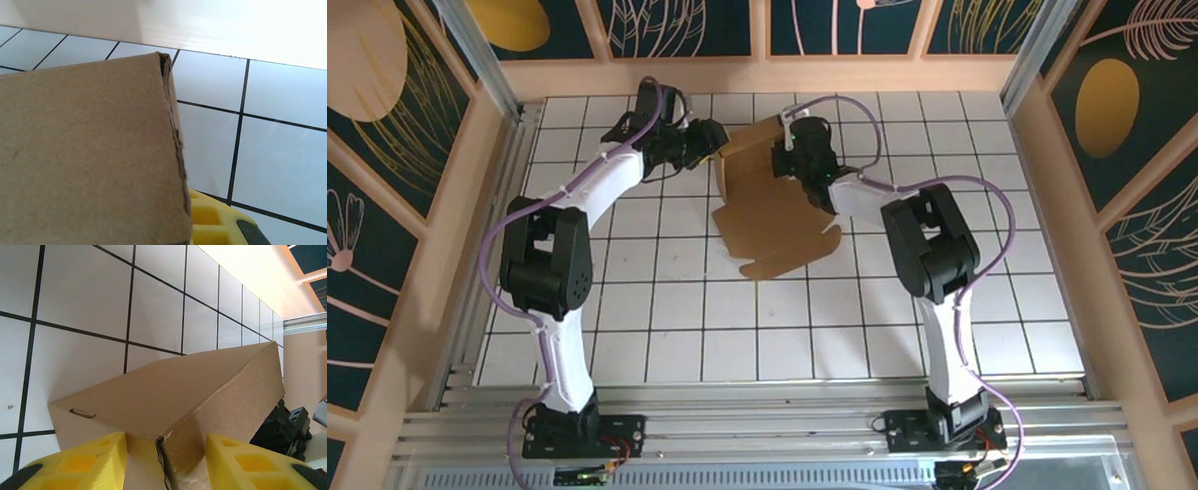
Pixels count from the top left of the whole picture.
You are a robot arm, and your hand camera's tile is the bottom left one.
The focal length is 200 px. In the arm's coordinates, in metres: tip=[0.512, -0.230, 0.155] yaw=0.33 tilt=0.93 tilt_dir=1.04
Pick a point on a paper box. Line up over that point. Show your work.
Paper box: at (195, 398)
Where the gripper would land: (165, 442)
Offset right in the image ~ 0.019 m
Offset up in the image ~ 0.020 m
Image right, in the arm's axes = (cos(yaw), sin(yaw)) = (cos(0.33), sin(0.33)) = (0.946, 0.324)
Image up, in the arm's axes = (-sin(yaw), cos(yaw)) = (-0.324, 0.946)
Move = offset right * image right + offset up * image up = 0.019 * (0.946, 0.324) + 0.020 * (-0.324, 0.946) = (0.011, 0.025) m
New position = tip + move = (0.512, -0.230) + (0.011, 0.025) = (0.523, -0.205) m
Length of the move = sqrt(0.011**2 + 0.025**2) = 0.027 m
Lined up before the move (within 0.02 m)? 0.027 >= 0.02, so no
